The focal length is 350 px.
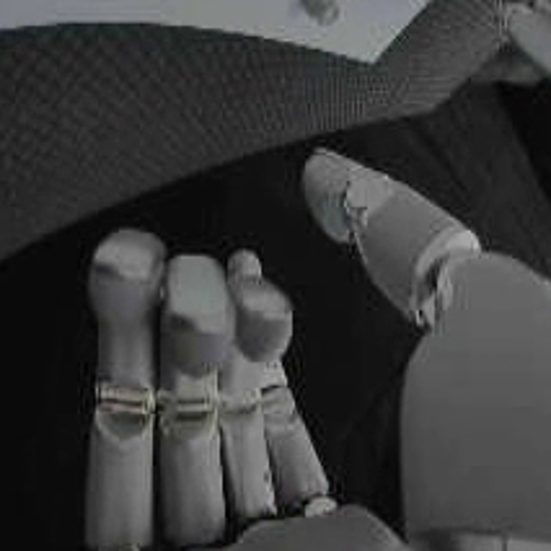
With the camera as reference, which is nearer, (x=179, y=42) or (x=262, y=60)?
(x=179, y=42)

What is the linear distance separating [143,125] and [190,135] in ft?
0.171

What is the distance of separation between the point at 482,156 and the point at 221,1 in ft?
6.419

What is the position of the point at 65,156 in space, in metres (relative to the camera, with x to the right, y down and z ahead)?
(-0.128, -0.058, 0.189)

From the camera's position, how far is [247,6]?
0.604 feet

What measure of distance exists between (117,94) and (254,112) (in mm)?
142

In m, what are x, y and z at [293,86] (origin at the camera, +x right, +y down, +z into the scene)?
(0.013, -0.138, 0.301)

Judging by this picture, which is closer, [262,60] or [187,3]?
[187,3]

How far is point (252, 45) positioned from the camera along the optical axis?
0.221 m

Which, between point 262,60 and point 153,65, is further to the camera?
point 262,60

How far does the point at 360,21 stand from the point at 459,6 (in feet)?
0.554

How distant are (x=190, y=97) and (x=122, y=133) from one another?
0.161ft

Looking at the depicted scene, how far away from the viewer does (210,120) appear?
26.7cm

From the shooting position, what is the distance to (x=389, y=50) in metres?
0.343

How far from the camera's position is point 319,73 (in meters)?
0.308

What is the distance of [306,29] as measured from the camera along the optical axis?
0.771 ft

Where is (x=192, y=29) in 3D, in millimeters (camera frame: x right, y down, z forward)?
(-49, -110, 178)

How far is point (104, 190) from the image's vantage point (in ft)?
0.803

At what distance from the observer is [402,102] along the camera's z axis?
0.533 meters

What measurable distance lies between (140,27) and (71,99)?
0.152 feet

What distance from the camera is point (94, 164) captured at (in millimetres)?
214
